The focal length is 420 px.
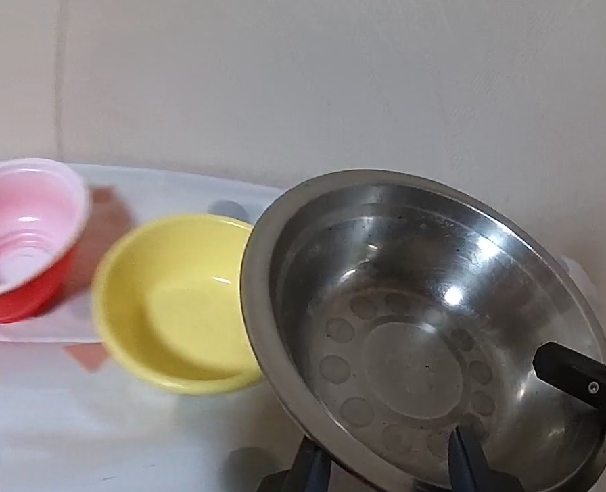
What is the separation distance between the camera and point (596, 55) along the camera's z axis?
291mm

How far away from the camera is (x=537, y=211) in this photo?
0.44 meters

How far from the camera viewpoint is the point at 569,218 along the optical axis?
45.1 cm

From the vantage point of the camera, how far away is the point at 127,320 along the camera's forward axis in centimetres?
21.8

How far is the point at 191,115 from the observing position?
0.33 metres

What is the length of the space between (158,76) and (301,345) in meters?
0.25

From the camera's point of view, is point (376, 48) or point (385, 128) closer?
point (376, 48)

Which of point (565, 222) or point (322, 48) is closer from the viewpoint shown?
point (322, 48)

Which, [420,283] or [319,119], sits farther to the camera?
[319,119]

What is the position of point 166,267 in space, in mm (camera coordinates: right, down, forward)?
(-87, 11, 255)

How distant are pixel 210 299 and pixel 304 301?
110 mm

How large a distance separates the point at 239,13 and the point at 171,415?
26.8 centimetres

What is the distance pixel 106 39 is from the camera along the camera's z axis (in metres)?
0.26

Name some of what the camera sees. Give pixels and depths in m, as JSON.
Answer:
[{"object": "yellow bowl", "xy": [177, 304], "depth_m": 0.257}, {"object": "steel bowl", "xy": [393, 331], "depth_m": 0.192}]

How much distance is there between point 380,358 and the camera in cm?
18.1

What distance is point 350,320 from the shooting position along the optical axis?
18.6cm

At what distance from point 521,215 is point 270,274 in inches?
15.87

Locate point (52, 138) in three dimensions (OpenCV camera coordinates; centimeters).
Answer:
(-22.2, -10.3, 31.1)
